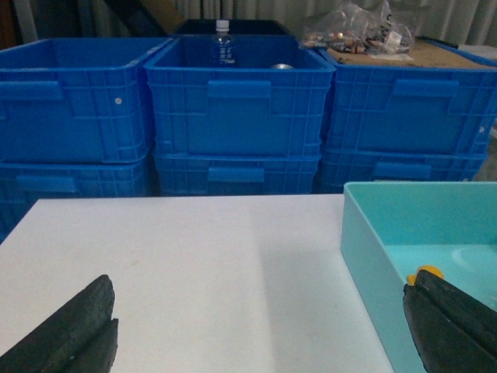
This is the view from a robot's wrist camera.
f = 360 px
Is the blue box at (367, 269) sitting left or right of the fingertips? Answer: Right.
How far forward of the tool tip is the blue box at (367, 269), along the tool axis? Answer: About 22.7 centimetres.
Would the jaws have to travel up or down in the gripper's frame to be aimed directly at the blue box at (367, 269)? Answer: Down.
